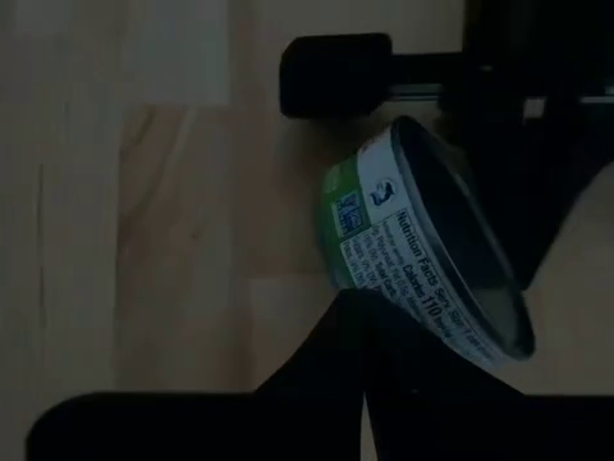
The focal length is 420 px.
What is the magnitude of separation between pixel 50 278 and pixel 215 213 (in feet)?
0.216

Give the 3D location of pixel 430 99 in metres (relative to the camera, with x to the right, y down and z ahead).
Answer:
(0.046, -0.049, 0.154)

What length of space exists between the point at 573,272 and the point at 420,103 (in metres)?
0.109

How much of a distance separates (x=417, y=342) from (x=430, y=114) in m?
0.153

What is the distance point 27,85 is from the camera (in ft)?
0.583

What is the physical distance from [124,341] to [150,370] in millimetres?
15

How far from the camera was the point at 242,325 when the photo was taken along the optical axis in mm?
164

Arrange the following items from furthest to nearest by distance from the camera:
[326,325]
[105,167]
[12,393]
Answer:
1. [105,167]
2. [12,393]
3. [326,325]

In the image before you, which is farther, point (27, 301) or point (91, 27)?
point (91, 27)

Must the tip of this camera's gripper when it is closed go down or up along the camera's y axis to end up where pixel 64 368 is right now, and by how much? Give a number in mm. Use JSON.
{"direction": "down", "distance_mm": 30}

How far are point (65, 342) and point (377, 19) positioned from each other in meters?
0.206

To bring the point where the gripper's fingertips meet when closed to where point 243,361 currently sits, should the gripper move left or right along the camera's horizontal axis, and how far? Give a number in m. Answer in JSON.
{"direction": "left", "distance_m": 0.038}

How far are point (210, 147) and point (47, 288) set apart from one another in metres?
0.083

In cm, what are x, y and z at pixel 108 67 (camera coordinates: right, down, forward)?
(-8.8, -7.2, 18.5)

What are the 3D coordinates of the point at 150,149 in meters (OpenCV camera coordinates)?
(-0.066, -0.034, 0.178)

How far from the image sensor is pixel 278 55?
0.657 ft

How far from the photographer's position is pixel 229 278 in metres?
0.168

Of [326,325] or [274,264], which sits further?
[274,264]

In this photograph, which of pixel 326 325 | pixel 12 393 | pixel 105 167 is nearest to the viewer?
pixel 326 325

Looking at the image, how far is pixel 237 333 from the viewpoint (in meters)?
0.163

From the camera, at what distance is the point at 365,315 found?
86 millimetres

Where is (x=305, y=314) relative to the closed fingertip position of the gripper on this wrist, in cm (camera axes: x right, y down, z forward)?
(-1.5, 1.5, 6.0)

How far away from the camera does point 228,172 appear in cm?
18.0

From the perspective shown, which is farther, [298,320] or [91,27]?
[91,27]

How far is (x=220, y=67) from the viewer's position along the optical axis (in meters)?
0.194

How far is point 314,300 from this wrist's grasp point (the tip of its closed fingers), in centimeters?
6.4

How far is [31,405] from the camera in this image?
146 millimetres
